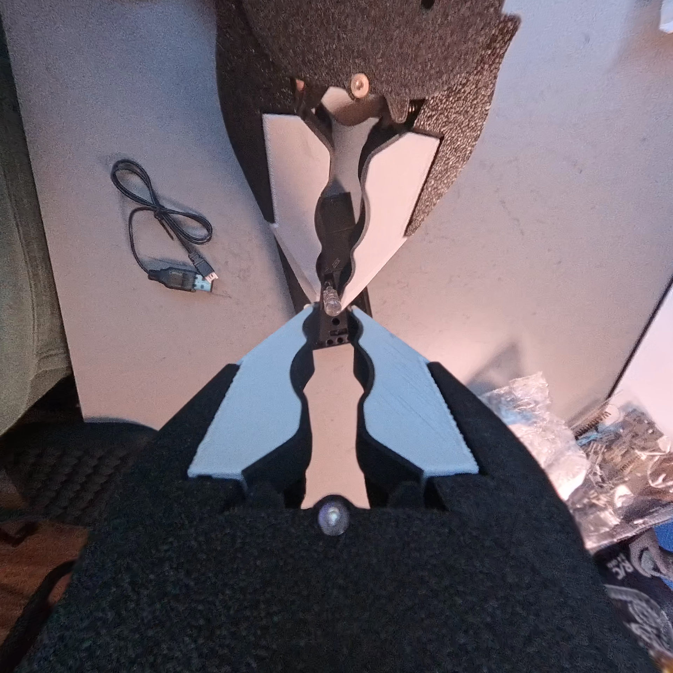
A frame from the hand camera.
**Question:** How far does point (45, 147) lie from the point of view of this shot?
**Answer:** 0.195 m

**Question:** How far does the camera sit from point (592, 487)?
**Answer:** 0.279 m

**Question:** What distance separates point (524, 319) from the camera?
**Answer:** 0.236 m

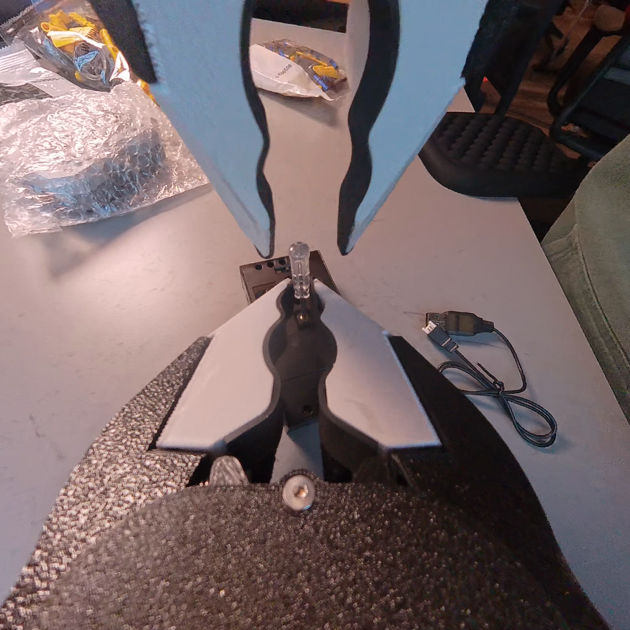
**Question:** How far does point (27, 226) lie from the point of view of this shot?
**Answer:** 0.174 m

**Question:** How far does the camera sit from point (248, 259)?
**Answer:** 0.215 m

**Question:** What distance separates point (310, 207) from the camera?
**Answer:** 0.251 m

